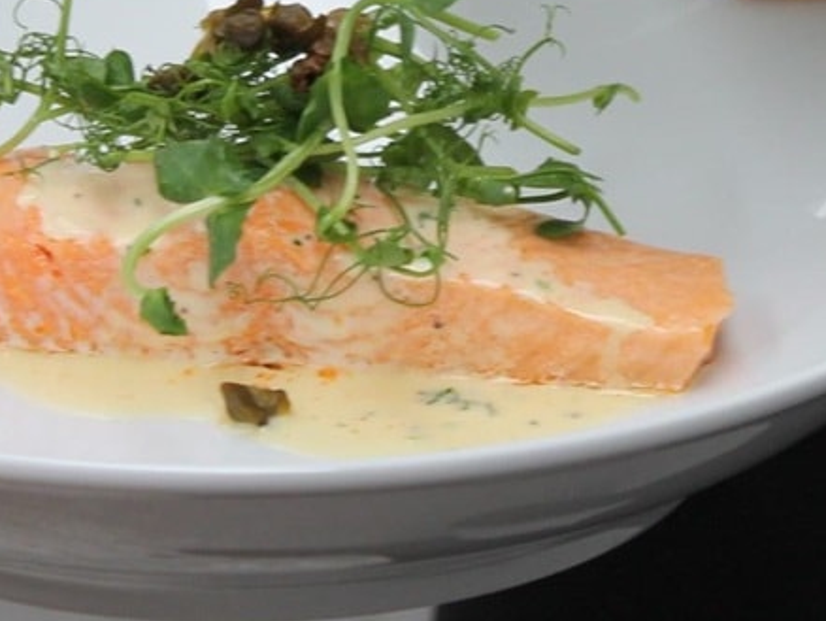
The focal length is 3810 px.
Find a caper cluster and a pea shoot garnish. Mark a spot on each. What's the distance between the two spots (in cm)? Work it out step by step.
Caper cluster: at (264, 38), depth: about 62.8 cm
Pea shoot garnish: at (280, 121), depth: about 62.7 cm
Offset in the image plane: about 1.4 cm
Depth offset = 62.8 - 62.7 = 0.1 cm
Total distance = sqrt(offset in the image plane^2 + depth offset^2) = sqrt(1.4^2 + 0.1^2) = 1.4 cm
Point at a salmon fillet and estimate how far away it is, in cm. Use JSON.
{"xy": [272, 284], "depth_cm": 62.0}
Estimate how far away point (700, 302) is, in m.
0.597
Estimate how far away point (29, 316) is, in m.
0.619
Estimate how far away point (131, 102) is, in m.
0.628
